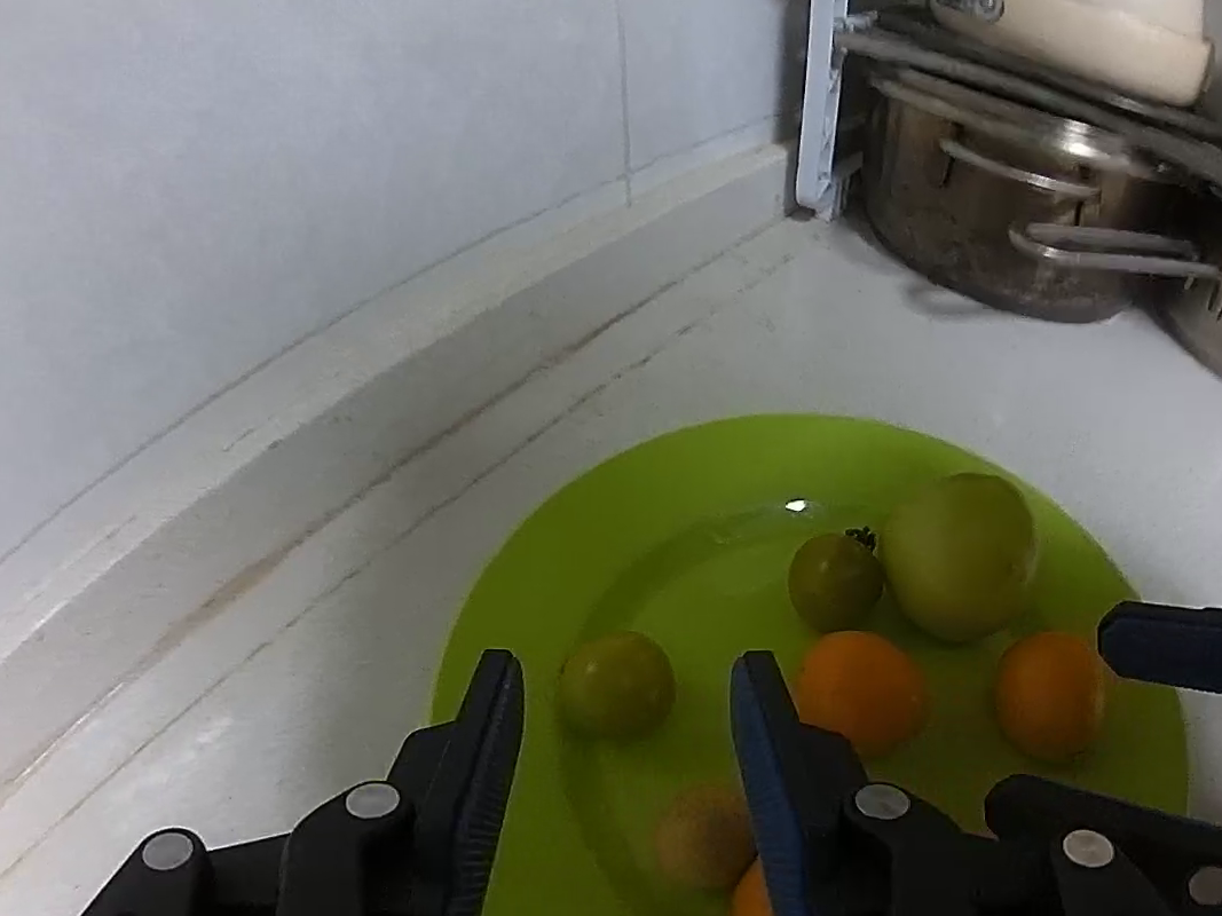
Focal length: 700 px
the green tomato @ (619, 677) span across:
3.1 centimeters
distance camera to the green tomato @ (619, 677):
17.7 centimeters
